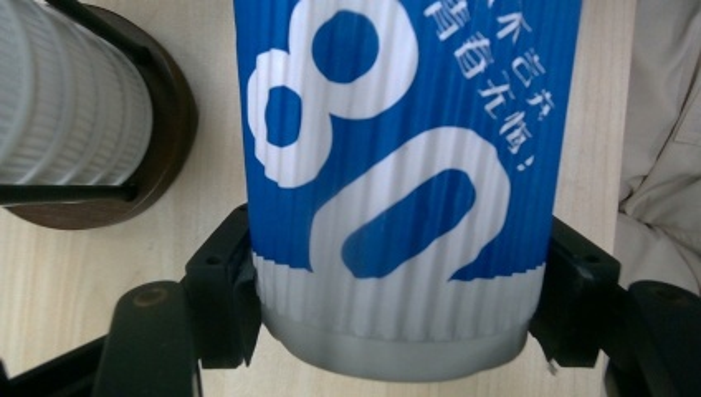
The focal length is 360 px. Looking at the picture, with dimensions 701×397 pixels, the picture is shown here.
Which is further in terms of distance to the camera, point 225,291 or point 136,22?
point 136,22

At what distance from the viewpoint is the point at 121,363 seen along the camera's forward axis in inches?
2.02

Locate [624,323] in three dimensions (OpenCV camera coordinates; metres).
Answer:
(0.048, 0.022, 0.063)

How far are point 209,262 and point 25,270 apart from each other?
0.578ft

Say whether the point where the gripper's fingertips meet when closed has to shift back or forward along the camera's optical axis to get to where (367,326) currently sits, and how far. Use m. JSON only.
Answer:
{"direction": "back", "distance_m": 0.055}

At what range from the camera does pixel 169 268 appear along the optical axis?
0.180 meters

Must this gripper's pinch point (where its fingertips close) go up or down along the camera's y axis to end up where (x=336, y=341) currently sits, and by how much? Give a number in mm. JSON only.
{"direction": "down", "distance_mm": 17}

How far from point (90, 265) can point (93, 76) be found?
0.100 metres

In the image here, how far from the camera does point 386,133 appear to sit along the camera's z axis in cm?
5.1

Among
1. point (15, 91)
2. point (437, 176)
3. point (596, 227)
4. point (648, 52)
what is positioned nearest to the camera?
point (437, 176)

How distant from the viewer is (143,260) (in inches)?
7.10

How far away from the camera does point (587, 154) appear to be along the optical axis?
0.178 metres

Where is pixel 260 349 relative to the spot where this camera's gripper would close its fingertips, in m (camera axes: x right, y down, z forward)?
(-0.055, 0.069, 0.067)

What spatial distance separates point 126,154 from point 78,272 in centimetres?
7.4

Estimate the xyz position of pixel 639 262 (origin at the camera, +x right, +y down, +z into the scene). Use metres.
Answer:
(0.217, 0.048, 0.269)

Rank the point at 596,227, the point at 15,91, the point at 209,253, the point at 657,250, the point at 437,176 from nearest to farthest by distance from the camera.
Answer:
the point at 437,176 < the point at 209,253 < the point at 15,91 < the point at 596,227 < the point at 657,250

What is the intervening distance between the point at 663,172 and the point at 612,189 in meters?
0.137

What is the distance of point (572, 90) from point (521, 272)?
15.8cm

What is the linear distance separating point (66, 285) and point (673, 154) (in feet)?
1.291

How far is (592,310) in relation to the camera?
67mm

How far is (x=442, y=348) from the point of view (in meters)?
0.059

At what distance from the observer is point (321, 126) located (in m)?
0.052

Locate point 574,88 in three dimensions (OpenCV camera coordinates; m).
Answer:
(0.111, -0.055, 0.178)

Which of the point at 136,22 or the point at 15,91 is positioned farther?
the point at 136,22

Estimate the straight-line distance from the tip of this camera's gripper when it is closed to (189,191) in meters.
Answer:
0.114

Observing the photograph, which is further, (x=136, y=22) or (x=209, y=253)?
(x=136, y=22)

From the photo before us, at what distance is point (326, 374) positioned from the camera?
0.181 meters
